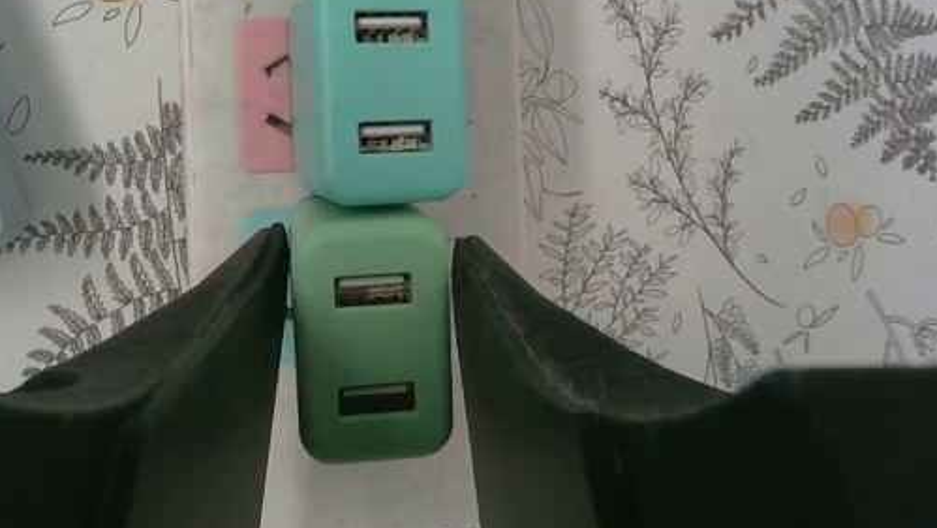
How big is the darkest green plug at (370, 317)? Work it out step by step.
True size ~ 4.1 cm
Opposite edges: (370, 209), (370, 461)
Apparent size = 461 - 209 = 252 px
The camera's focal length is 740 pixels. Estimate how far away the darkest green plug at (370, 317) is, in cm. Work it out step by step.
Distance = focal length * true size / apparent size = 740 * 4.1 / 252 = 12.0 cm
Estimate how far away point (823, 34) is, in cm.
22.5
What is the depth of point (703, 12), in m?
0.22
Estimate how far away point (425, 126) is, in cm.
12.3
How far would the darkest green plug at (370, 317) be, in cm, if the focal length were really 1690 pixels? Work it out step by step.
Distance = focal length * true size / apparent size = 1690 * 4.1 / 252 = 27.5 cm
